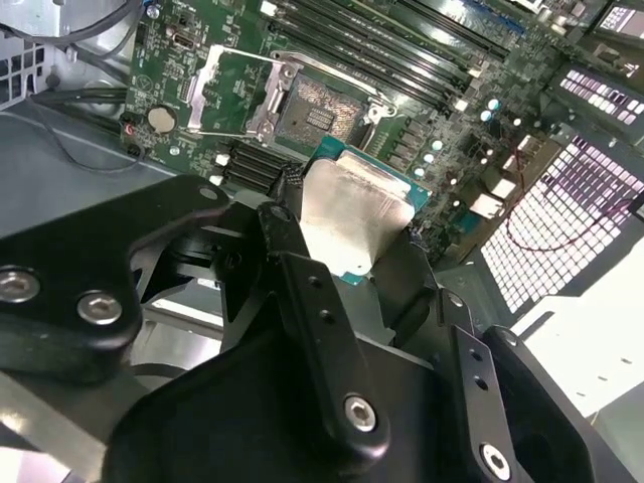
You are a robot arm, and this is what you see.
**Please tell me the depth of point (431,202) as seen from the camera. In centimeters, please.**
35.2 centimeters

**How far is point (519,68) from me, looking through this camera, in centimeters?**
28.6 centimeters

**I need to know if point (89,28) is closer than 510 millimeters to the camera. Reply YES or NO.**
YES

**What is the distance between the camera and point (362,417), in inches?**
2.5 inches

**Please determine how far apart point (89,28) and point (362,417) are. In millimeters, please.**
259 millimeters

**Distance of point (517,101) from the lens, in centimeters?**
29.9 centimeters

